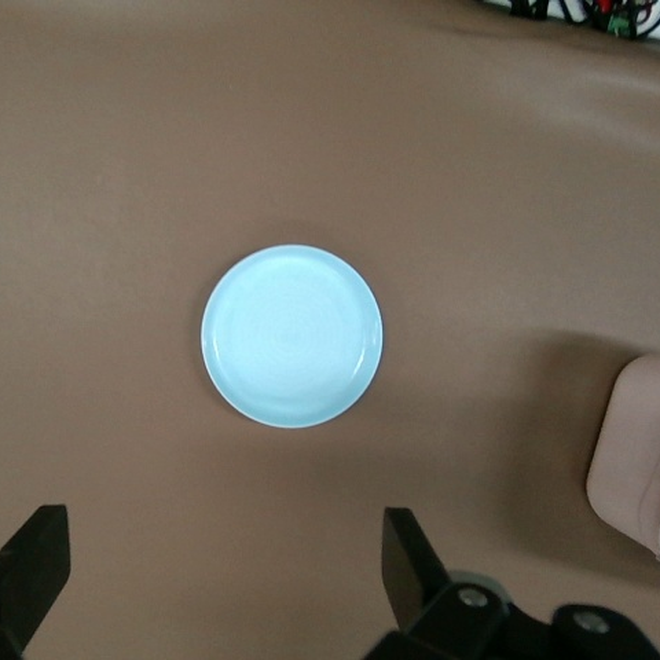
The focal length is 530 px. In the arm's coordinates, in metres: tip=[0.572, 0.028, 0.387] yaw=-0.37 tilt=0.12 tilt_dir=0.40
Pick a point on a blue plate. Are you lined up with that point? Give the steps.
Blue plate: pixel (292, 326)
Going straight down, the gripper lands at: (216, 394)
Offset right in the picture ≈ 0.079 m
Offset up in the picture ≈ 0.070 m
Picture right, in the arm's axes = (cos(yaw), sin(yaw)) = (cos(-0.37), sin(-0.37)) = (0.932, -0.362)
Picture up, in the arm's axes = (-sin(yaw), cos(yaw)) = (0.362, 0.932)
Move = offset right × picture right + offset up × picture up = 0.079 × (0.932, -0.362) + 0.070 × (0.362, 0.932) = (0.099, 0.037) m
Target = tip + move = (0.572, 0.028) + (0.099, 0.037) = (0.671, 0.065) m
Distance to move = √(0.099² + 0.037²) = 0.106 m
Lined up (within 0.02 m)? 0.106 ≥ 0.02, so no
